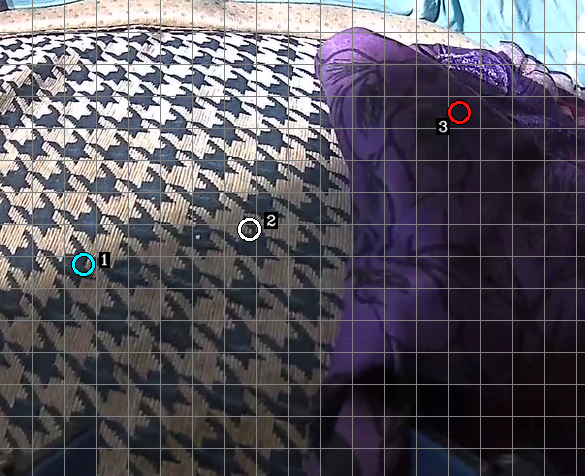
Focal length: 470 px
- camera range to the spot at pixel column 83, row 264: 7.3 in
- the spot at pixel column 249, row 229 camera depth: 8.1 in
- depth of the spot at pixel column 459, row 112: 7.9 in
